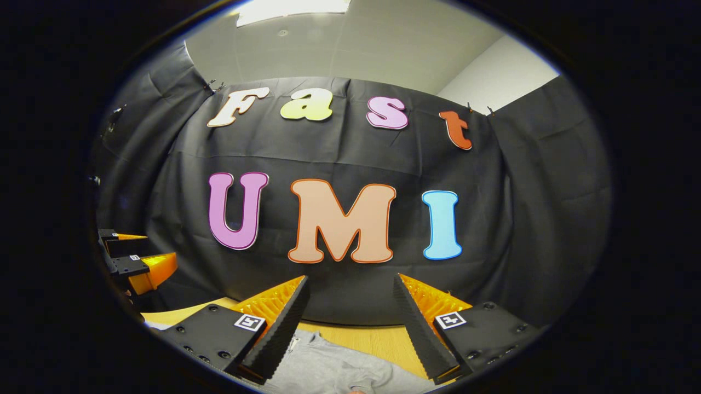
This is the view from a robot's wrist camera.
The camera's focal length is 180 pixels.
Estimate how far from the lens the surface at 383,102 is. No need to be exact. Don't use digits. Eighty-one centimetres.
Please tell me the depth of the surface at 485,197 as seen from the camera. No need to be exact. Don't use digits. Sixty-six centimetres.
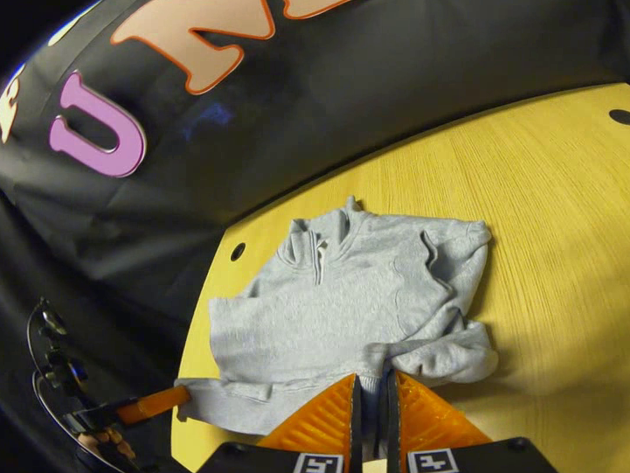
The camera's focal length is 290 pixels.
Estimate how far from the lens the surface at 562,373 is. No need to be exact. Don't use digits. Fourteen centimetres.
Please tell me the depth of the surface at 146,262 as seen from the camera. No need to be exact. Don't use digits. Sixty-eight centimetres.
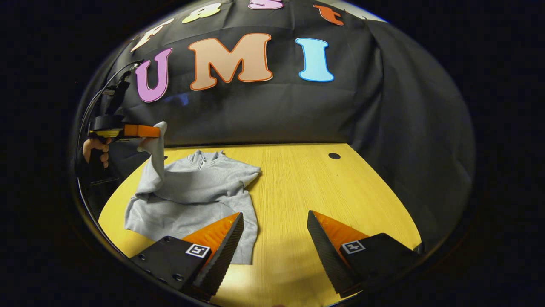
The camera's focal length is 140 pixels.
Estimate how far from the lens the surface at 271,225 is. No need to be exact. Don't use digits. Twenty-nine centimetres.
Please tell me the depth of the surface at 389,169 as seen from the camera. No need to be exact. Don't use digits. Sixty-one centimetres.
